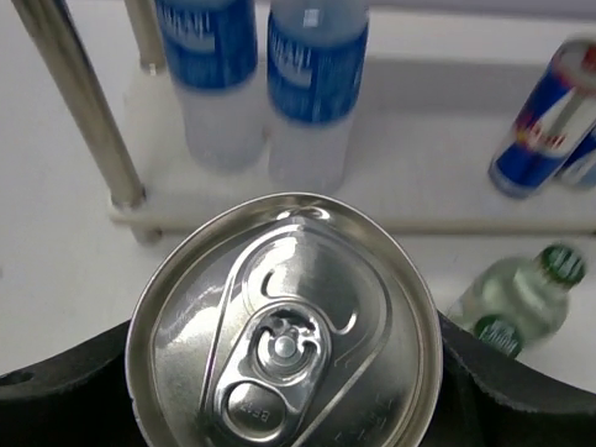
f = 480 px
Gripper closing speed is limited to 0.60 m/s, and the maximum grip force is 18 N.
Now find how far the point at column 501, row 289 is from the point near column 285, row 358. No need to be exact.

26 centimetres

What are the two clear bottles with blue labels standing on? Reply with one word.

Shelf

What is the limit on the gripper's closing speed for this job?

The gripper's closing speed is limited to 0.60 m/s.

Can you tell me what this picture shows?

A close-up view of the top of a drink can with a silver lid, with bottles and other cans on a white shelf and surface behind it.

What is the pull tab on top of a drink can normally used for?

Opening the can

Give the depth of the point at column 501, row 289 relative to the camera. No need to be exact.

31 centimetres

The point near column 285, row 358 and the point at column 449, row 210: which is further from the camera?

the point at column 449, row 210

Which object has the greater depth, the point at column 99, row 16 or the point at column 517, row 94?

the point at column 99, row 16

